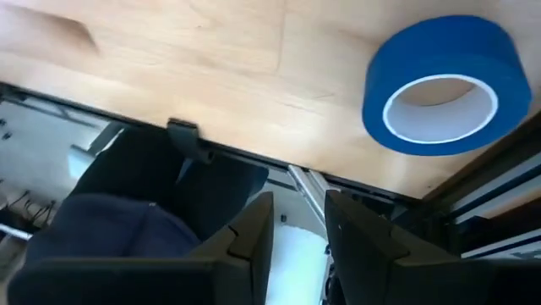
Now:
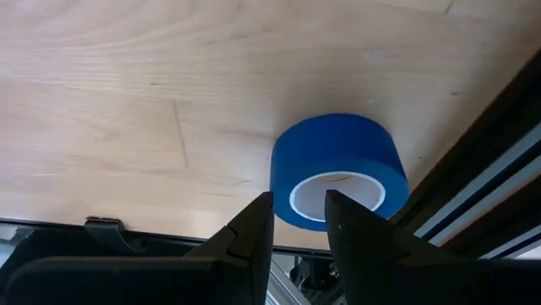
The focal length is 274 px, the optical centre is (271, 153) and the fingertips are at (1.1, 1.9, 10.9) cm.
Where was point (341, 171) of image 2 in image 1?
[449, 74]
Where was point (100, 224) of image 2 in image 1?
[179, 127]
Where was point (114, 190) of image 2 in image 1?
[201, 90]
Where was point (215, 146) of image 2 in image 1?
[313, 48]
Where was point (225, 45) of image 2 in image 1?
out of view
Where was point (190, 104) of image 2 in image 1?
out of view
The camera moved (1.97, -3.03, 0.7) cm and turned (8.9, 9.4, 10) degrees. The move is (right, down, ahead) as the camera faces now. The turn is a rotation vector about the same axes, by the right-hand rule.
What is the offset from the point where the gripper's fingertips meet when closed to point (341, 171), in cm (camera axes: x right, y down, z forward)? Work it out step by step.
Match in image 1: (449, 74)
Lens distortion: small
Without the rotation = (449, 74) rotated by (-8.9, -9.4, -10) degrees = (375, 100)
Disparity in y = 100 − 171 = -71 px
Pixels from centre = 100 − 153 = -53 px
Depth = (focal length × move down − pixels from centre × move ahead) ÷ disparity = (274 × (-3.03) − (-53) × 0.7) ÷ (-71) = (-830.22 − (-37.1)) ÷ (-71) = -793.12 ÷ (-71) = 11.2 cm
Right of the camera = (x − centre x) × depth ÷ focal length = (341 − 271) × 11.2 ÷ 274 = 2.9 cm
Down from the camera = (y − centre y) × depth ÷ focal length = (171 − 153) × 11.2 ÷ 274 = 0.7 cm
Offset = (right, down, depth) − fingertips = (2.9, 0.7, 11.2) − (1.1, 1.9, 10.9) = (1.8, -1.2, 0.3) cm
If I closed now, would that point be between the fingertips? maybe
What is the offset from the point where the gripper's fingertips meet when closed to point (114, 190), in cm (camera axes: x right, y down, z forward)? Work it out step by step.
Match in image 1: (201, 90)
Lens distortion: small
Without the rotation = (201, 90) rotated by (-8.9, -9.4, -10) degrees = (146, 149)
Disparity in y = 149 − 190 = -41 px
Pixels from centre = 149 − 153 = -4 px
Depth = (focal length × move down − pixels from centre × move ahead) ÷ disparity = (274 × (-3.03) − (-4) × 0.7) ÷ (-41) = (-830.22 − (-2.8)) ÷ (-41) = -827.42 ÷ (-41) = 20.2 cm
Right of the camera = (x − centre x) × depth ÷ focal length = (114 − 271) × 20.2 ÷ 274 = -11.6 cm
Down from the camera = (y − centre y) × depth ÷ focal length = (190 − 153) × 20.2 ÷ 274 = 2.7 cm
Offset = (right, down, depth) − fingertips = (-11.6, 2.7, 20.2) − (1.1, 1.9, 10.9) = (-12.7, 0.8, 9.3) cm
If I closed now, would that point be between the fingertips? no
